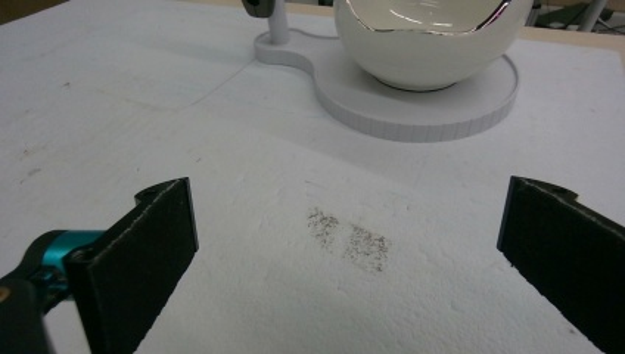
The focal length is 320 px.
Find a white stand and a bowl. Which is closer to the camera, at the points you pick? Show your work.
White stand: at (395, 114), depth ~ 23.4 cm
Bowl: at (422, 43), depth ~ 19.8 cm
Comparison: 19.8 < 23.4
Answer: bowl
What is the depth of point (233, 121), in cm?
26.5
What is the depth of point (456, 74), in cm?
21.5
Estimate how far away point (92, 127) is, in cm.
27.2
